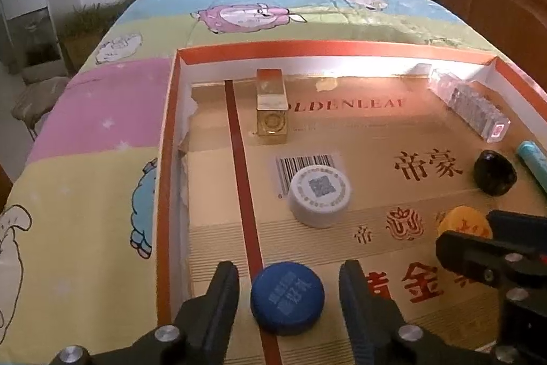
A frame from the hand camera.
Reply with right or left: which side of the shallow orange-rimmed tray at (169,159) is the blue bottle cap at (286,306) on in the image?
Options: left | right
right
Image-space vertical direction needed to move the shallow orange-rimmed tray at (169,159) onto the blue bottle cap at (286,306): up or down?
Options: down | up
down
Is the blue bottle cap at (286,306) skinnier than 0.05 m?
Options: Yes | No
Yes
